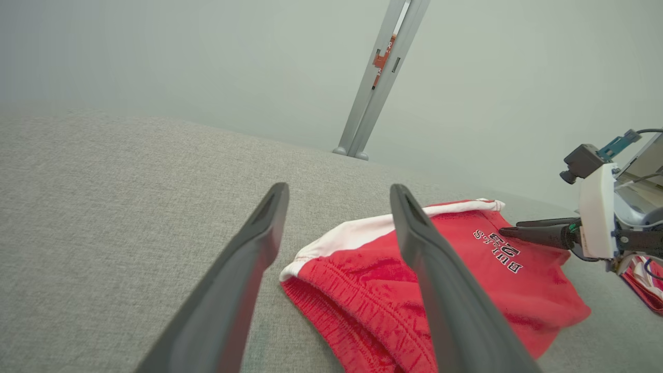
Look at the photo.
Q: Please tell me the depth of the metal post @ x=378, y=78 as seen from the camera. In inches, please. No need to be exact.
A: 24 inches
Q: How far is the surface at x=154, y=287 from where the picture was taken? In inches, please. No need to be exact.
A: 6 inches
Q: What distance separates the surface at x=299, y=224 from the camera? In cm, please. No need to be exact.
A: 23 centimeters
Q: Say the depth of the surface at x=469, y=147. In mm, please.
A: 745 millimeters
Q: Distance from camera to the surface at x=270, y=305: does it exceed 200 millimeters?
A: No
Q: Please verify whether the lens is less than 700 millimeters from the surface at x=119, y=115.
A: Yes
